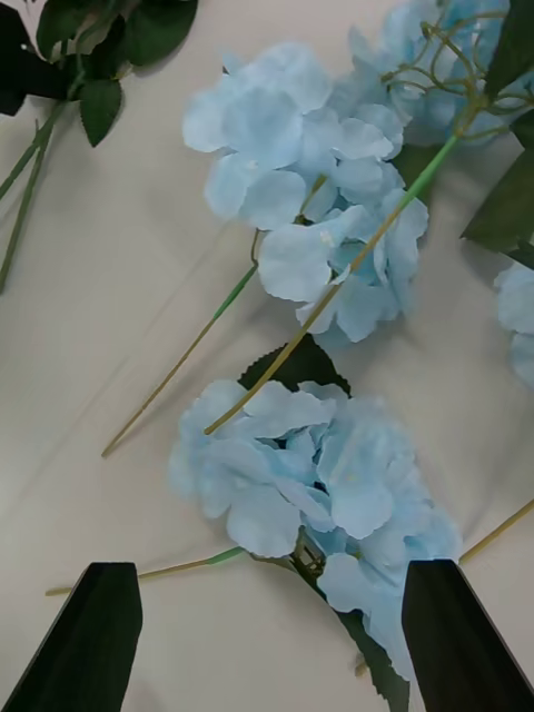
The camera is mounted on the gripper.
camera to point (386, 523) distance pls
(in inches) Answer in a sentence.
Point (386, 523) sits about 8.2 inches away.
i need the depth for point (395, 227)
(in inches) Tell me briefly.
Approximately 8.9 inches.
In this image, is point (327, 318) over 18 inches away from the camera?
No
